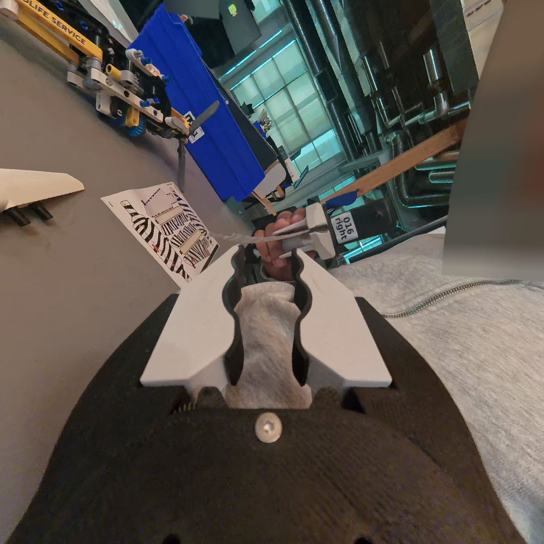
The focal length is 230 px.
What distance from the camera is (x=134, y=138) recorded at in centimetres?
26.5

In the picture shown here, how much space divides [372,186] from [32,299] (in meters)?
3.058

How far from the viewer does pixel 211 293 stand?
3.72 inches

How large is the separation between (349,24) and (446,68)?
228.8 cm

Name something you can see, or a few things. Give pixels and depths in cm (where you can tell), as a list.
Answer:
- blue bin (225, 147): 41.9 cm
- zebra-striped sticker sheet (165, 232): 22.4 cm
- grey sleeve (265, 338): 16.0 cm
- thin sticker strip (235, 235)
- grey table (74, 294): 12.3 cm

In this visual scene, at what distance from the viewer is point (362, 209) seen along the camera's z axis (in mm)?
308

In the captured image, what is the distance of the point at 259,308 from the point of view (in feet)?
0.580

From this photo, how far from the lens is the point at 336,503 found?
0.040m

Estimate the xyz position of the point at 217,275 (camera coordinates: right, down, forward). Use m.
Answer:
(-0.025, 0.002, 0.106)

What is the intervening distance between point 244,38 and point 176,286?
6586 mm

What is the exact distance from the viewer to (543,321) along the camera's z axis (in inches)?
6.32

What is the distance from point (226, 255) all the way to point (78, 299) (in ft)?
0.275

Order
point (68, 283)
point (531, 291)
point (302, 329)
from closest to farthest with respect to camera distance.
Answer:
point (302, 329) → point (68, 283) → point (531, 291)

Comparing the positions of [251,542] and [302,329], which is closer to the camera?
[251,542]

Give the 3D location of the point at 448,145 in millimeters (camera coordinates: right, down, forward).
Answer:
(1926, -1387, 2497)

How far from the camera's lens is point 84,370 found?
4.34 inches

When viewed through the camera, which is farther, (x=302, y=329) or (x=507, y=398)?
(x=507, y=398)

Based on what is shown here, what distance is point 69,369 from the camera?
0.344ft
